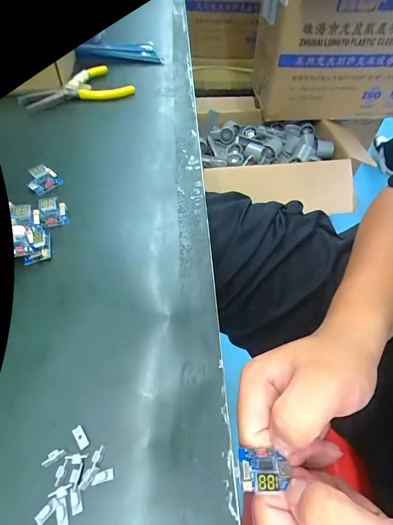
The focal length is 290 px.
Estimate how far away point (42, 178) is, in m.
0.290
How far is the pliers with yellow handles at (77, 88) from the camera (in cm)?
42.5
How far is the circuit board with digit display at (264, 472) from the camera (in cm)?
17.0
